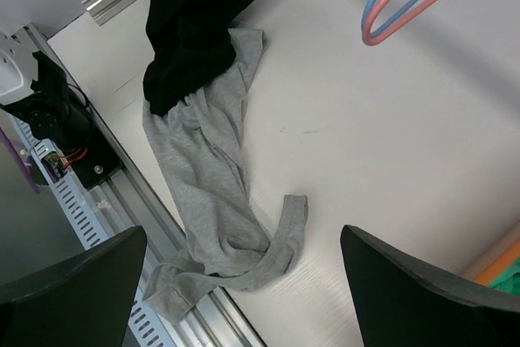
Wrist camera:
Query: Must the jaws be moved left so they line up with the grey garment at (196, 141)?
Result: Yes.
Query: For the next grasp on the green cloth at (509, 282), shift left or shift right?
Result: From what I can see, right.
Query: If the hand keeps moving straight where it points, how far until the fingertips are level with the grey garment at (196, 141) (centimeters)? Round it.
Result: It's 30 cm.
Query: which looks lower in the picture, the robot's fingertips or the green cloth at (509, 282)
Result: The green cloth at (509, 282) is lower in the picture.
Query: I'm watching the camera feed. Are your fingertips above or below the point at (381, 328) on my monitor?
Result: In the frame, the fingertips are above the point at (381, 328).
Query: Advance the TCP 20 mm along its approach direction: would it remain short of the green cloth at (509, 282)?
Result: Yes.
